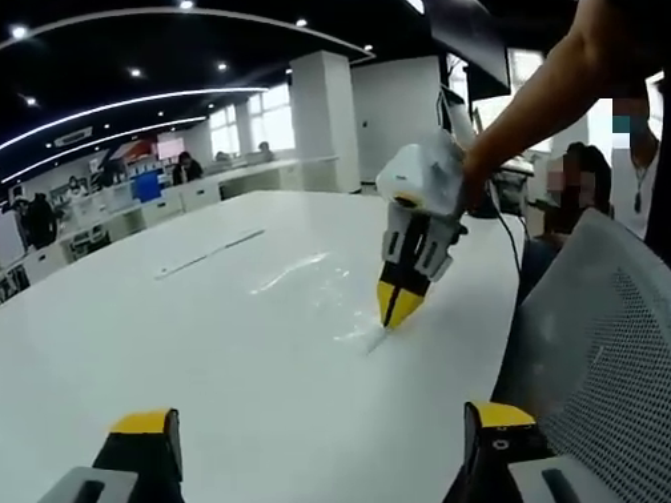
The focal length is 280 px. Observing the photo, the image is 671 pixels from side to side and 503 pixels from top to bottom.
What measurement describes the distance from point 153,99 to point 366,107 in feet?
14.669

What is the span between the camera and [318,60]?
13.159 feet

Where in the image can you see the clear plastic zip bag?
(310, 277)

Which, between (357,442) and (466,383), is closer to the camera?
(357,442)

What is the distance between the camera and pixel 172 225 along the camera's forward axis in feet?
3.188

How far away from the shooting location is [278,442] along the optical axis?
7.42 inches

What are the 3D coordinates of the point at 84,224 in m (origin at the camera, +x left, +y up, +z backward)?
(2.138, 0.306, -1.703)

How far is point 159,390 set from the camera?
235 millimetres

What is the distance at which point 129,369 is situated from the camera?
0.262 meters

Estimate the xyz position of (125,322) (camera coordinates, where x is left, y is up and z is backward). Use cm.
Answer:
(34.6, -10.9, -36.0)

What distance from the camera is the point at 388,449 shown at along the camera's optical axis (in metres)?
0.177

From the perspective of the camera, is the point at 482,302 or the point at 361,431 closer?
the point at 361,431

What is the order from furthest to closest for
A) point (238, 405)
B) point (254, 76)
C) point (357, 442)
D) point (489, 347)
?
point (254, 76)
point (489, 347)
point (238, 405)
point (357, 442)

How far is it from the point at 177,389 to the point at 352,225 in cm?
55.6

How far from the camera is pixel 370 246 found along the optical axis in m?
0.567

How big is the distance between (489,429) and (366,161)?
5.638 m

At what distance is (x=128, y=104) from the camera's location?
4.189 m

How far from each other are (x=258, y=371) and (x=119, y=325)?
292mm
